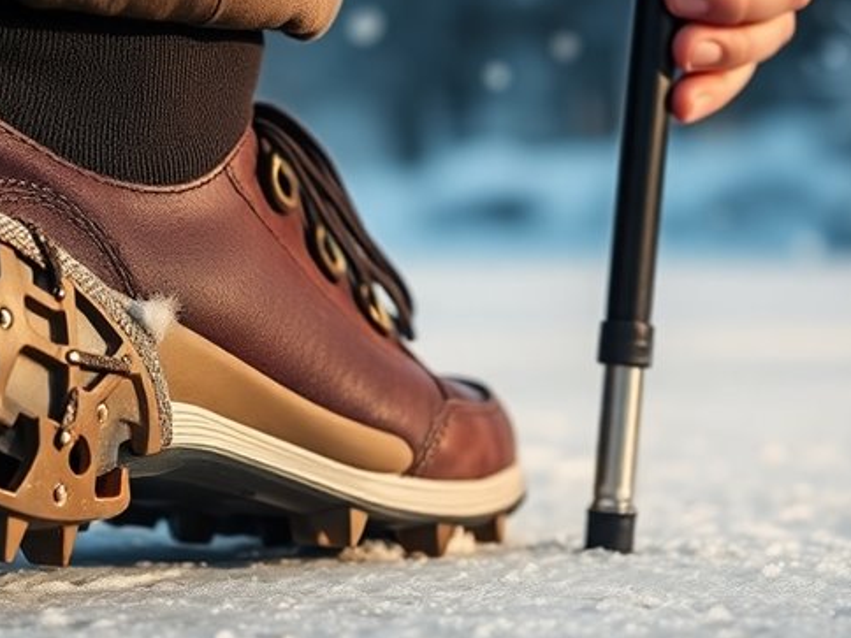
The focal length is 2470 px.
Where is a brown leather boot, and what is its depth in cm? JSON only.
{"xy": [67, 345], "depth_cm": 73.8}
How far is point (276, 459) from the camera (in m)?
0.833
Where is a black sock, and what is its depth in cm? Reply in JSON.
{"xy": [69, 76], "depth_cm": 78.8}
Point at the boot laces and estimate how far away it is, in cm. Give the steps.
Pixel: (336, 215)
Opposite edges: (264, 104), (414, 338)
Size in the image = √((414 - 264)² + (338 - 104)²) = 278 px
Actual size ≈ 10.2 cm
Depth = focal length × actual size / size in the image = 2470 × 10.2 / 278 = 90.6 cm
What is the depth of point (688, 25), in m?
0.914
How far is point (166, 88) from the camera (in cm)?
81.4
